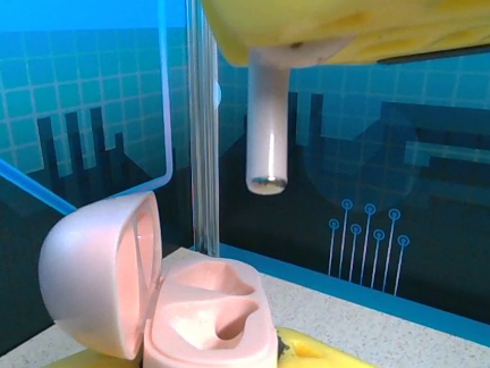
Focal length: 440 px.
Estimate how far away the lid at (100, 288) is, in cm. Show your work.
Actual size ≈ 2.5 cm
Endpoints: (100, 201), (100, 351)
Apparent size = 351 - 201 = 150 px
Depth = focal length · actual size / apparent size = 440 · 2.5 / 150 = 7.3 cm
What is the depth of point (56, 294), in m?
0.070
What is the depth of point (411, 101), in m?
0.605
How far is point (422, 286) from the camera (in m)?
0.672
